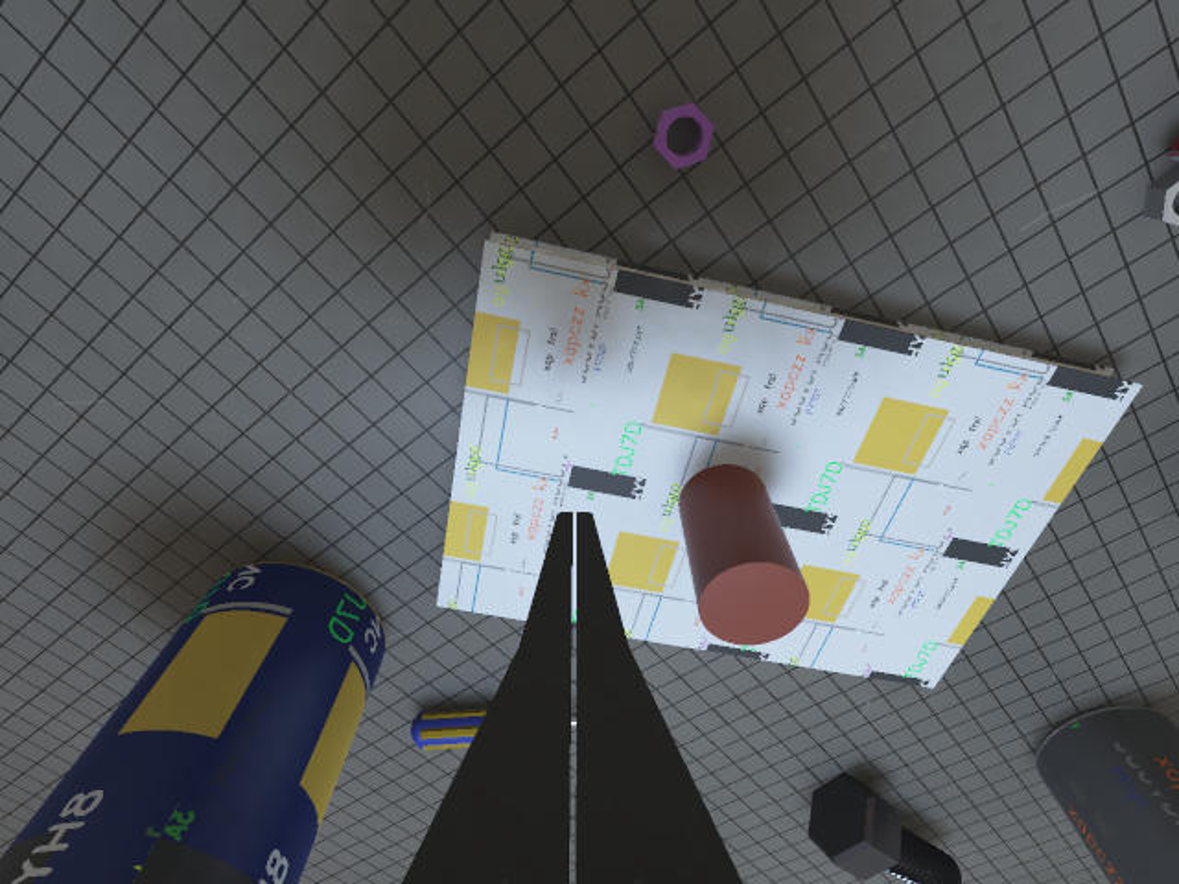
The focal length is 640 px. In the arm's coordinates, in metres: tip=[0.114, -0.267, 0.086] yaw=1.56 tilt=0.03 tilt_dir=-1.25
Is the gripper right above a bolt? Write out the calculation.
Bolt: pixel (874, 837)
Where the gripper would land: (579, 423)
Error right in the picture ≈ 0.118 m
Error up in the picture ≈ -0.174 m
Picture right, in the arm's axes = (cos(yaw), sin(yaw)) = (cos(1.56), sin(1.56)) = (0.011, 1.000)
Picture up, in the arm's axes = (-sin(yaw), cos(yaw)) = (-1.000, 0.011)
Move = error right · picture right + error up · picture up = 0.118 · (0.011, 1.000) + (-0.174) · (-1.000, 0.011) = (0.175, 0.116) m
New position = tip + move = (0.114, -0.267) + (0.175, 0.116) = (0.289, -0.151) m
Length of the move = √(0.175² + 0.116²) = 0.210 m
Lined up (within 0.02 m)? 0.210 ≥ 0.02, so no
